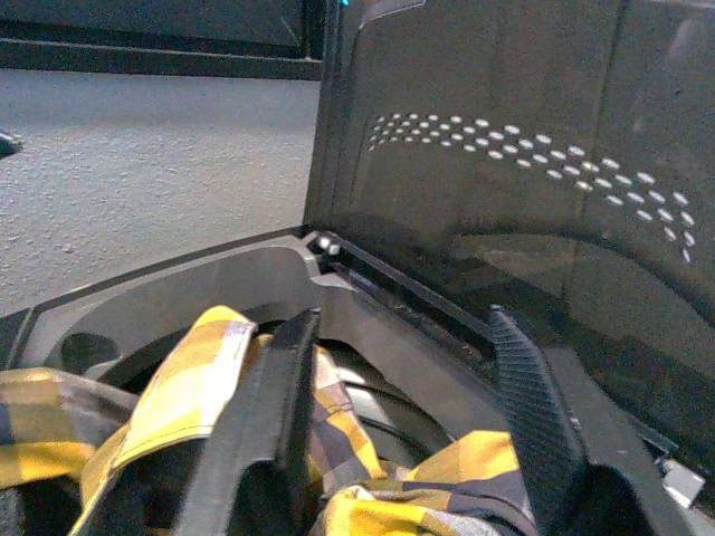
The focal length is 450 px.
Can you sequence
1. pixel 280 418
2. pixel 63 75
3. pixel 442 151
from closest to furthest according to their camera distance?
pixel 280 418 → pixel 442 151 → pixel 63 75

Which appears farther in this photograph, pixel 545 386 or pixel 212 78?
pixel 212 78

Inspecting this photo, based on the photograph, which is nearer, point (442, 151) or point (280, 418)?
point (280, 418)

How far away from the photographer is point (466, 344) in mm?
350

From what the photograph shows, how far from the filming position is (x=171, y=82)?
499mm

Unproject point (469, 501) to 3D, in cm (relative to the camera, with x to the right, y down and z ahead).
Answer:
(4.7, 10.1, 18.9)

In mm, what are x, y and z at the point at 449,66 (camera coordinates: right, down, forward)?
(68, -145, 337)

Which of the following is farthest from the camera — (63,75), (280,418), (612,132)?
(63,75)

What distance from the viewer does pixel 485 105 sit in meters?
0.320

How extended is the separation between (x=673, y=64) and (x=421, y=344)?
0.248 meters

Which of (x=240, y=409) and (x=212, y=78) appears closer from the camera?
(x=240, y=409)

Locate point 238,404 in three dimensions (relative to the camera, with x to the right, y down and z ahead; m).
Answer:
(-0.020, 0.025, 0.077)

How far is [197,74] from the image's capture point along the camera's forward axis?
505mm

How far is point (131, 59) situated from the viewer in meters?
0.462

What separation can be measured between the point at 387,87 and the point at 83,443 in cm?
34.2

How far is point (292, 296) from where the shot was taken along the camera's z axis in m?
0.470

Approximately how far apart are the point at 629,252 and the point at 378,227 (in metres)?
0.227

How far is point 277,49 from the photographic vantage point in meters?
0.584

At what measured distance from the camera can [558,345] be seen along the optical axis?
0.090 meters

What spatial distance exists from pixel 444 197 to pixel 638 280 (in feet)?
0.511

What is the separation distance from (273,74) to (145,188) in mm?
205

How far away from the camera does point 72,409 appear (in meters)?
0.271

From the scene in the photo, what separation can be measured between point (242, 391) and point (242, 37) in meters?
0.574
